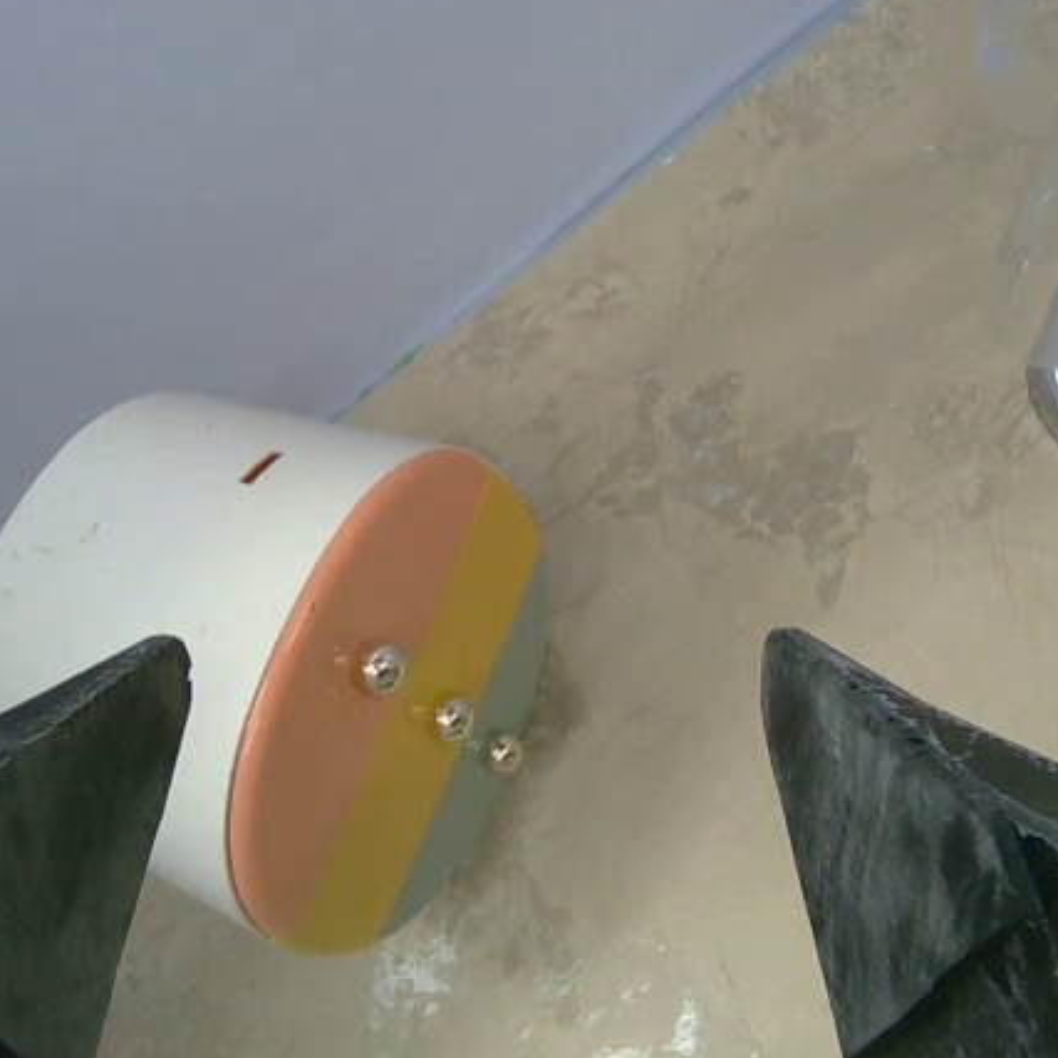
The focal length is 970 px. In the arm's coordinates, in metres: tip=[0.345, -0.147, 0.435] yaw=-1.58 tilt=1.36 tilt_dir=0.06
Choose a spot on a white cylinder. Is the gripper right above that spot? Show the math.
White cylinder: pixel (194, 561)
Spot straight below the gripper: (747, 925)
Offset right in the image ≈ -0.176 m
Offset up in the image ≈ 0.113 m
Image right, in the arm's axes = (cos(yaw), sin(yaw)) = (cos(-1.58), sin(-1.58)) = (-0.009, -1.000)
Image up, in the arm's axes = (-sin(yaw), cos(yaw)) = (1.000, -0.009)
Move = offset right × image right + offset up × image up = -0.176 × (-0.009, -1.000) + 0.113 × (1.000, -0.009) = (0.115, 0.175) m
New position = tip + move = (0.345, -0.147) + (0.115, 0.175) = (0.460, 0.028) m
Distance to move = √(0.115² + 0.175²) = 0.209 m
Lined up (within 0.02 m)? 0.209 ≥ 0.02, so no
